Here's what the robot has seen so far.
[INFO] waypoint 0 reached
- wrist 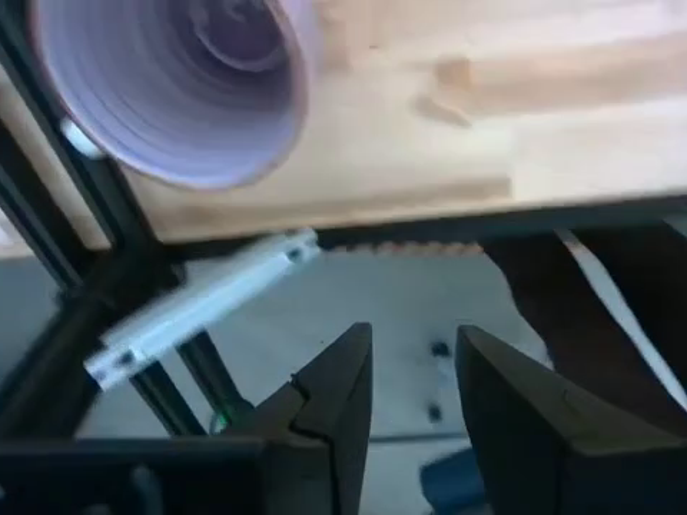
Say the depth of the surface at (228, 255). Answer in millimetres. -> about 337 mm
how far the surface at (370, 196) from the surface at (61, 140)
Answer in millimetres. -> about 185 mm
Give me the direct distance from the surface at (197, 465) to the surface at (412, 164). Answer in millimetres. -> about 275 mm
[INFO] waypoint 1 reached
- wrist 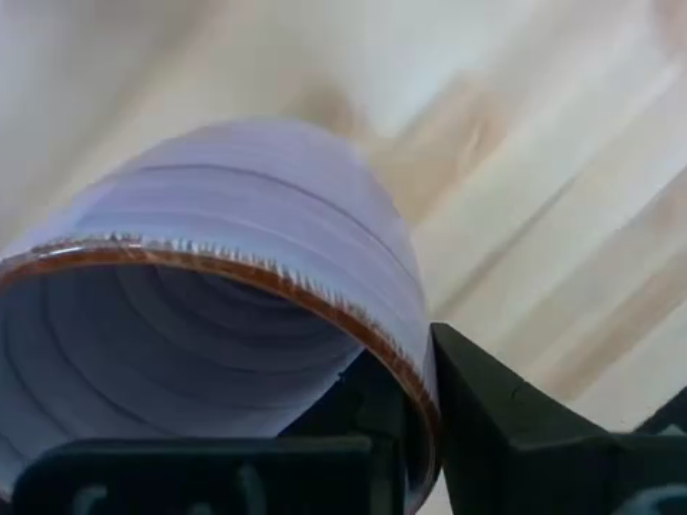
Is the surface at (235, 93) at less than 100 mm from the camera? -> no
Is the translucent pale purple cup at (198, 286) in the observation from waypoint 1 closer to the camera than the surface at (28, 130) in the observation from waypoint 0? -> yes
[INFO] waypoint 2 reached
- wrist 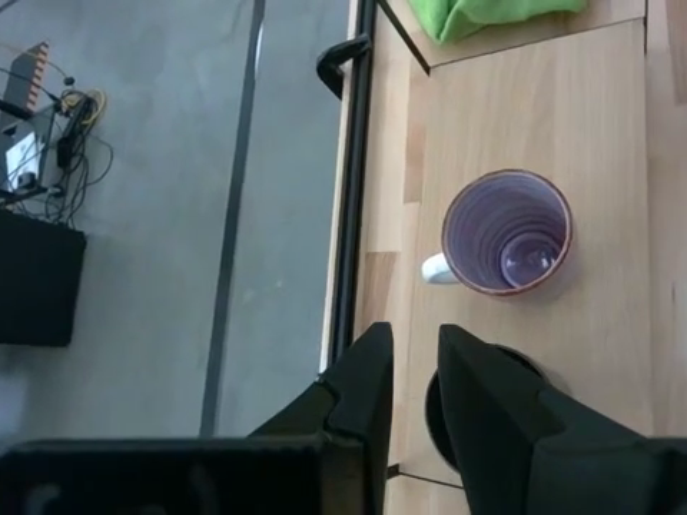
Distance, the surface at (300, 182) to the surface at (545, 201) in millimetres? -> about 1532 mm
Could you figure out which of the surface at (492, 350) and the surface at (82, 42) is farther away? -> the surface at (82, 42)
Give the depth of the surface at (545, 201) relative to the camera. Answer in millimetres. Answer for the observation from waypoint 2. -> about 320 mm
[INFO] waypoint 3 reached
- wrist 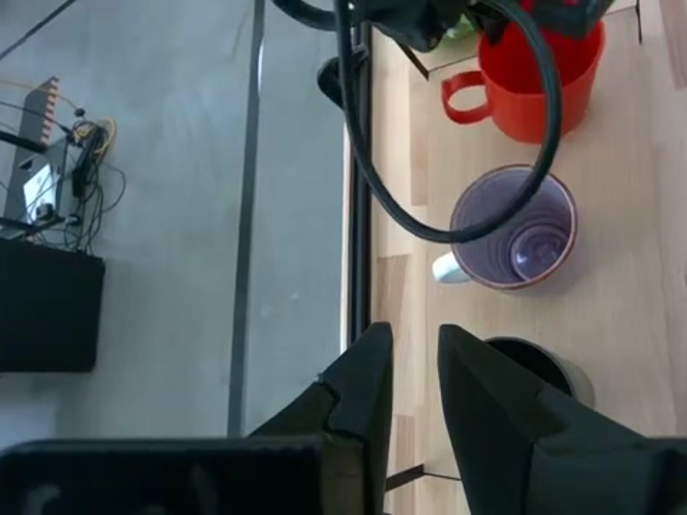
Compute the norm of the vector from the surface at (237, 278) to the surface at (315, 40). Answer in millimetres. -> about 1076 mm
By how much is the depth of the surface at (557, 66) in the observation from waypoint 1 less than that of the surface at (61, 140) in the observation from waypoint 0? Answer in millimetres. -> 37 mm
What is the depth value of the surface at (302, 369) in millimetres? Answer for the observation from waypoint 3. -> about 1628 mm
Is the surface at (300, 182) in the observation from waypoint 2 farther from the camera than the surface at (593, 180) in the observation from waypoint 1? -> yes
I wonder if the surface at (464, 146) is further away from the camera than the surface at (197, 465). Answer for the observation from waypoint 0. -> yes
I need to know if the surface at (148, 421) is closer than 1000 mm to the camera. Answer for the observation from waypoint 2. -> no
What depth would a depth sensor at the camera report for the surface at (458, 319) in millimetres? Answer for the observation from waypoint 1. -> about 276 mm
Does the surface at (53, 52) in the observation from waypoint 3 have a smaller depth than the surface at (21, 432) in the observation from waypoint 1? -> no
